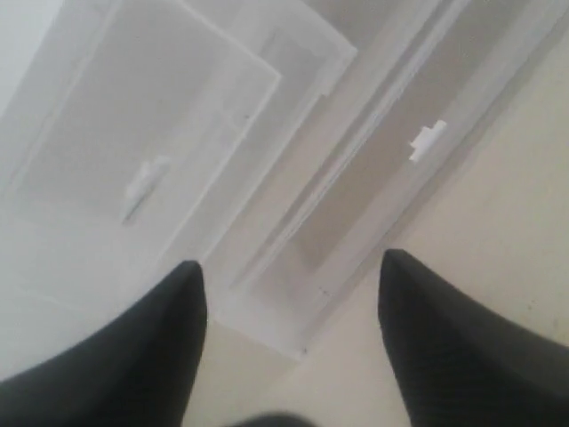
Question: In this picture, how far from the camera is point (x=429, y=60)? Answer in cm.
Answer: 26.6 centimetres

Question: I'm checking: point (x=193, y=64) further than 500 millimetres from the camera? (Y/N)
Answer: N

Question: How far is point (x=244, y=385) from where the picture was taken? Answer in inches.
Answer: 14.6 inches

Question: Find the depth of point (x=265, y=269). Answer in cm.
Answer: 30.4 centimetres

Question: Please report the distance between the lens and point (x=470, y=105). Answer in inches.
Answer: 11.5 inches

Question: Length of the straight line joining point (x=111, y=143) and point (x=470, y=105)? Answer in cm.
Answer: 22.8 centimetres

